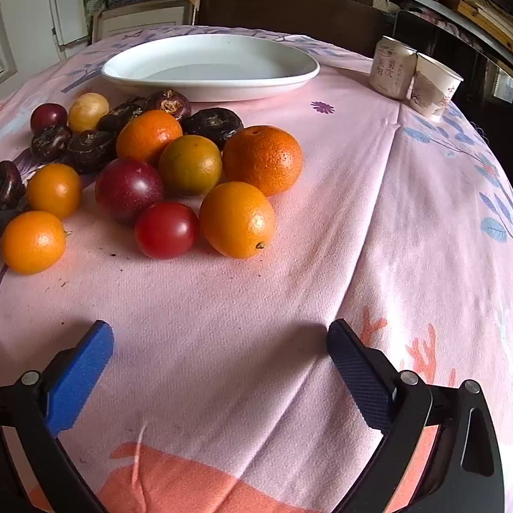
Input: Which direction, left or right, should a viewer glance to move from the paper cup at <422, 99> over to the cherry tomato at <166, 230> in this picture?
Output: left
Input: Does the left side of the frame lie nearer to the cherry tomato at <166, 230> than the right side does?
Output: yes
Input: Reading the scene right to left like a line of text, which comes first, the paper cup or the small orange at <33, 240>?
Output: the paper cup
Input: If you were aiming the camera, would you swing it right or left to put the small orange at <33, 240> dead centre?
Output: left
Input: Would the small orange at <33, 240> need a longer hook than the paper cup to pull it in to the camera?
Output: no
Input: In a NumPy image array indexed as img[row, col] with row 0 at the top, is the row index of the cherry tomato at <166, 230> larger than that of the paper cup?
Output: yes
